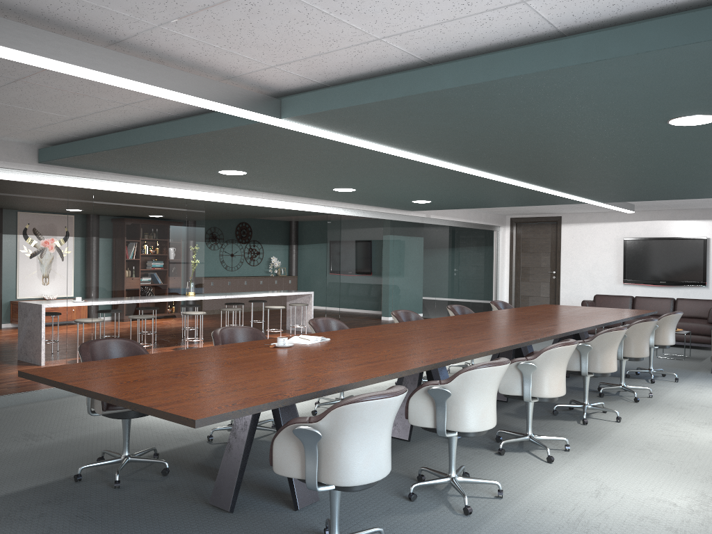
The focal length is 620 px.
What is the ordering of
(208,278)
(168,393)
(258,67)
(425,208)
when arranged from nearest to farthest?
(168,393) < (258,67) < (425,208) < (208,278)

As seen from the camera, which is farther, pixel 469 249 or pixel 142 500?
pixel 469 249

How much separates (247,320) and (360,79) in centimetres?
965

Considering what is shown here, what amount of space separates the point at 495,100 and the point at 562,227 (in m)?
9.37

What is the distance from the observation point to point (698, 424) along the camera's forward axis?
489cm

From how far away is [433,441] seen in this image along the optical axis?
431 centimetres

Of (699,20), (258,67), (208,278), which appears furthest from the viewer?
(208,278)

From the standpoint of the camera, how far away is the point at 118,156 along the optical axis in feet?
15.5

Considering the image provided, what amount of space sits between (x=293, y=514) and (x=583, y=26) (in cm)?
256

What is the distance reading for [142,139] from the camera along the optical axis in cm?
422

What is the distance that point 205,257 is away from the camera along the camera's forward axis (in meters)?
13.9

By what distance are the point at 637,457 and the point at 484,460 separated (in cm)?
103

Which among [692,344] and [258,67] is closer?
[258,67]

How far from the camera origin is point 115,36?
260 cm

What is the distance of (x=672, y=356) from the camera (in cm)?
847

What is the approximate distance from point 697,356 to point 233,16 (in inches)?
328

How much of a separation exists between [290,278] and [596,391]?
33.6ft

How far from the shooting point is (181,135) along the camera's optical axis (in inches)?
155

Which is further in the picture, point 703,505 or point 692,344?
point 692,344

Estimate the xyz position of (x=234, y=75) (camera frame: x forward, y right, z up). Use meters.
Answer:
(3.13, -0.62, 0.97)

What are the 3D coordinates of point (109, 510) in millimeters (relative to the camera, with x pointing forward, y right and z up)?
(3065, -1225, -1211)

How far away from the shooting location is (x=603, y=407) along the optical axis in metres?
4.98

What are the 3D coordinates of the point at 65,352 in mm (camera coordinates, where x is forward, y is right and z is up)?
(5517, -2597, -762)
